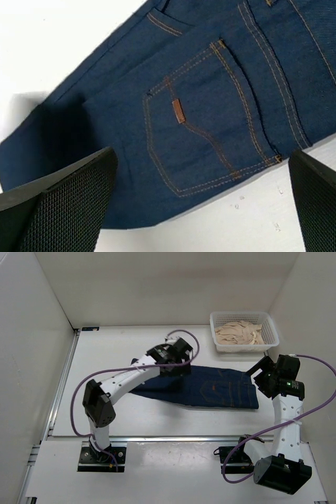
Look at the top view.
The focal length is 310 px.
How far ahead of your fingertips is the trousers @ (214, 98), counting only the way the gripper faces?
Roughly 14.8 centimeters.
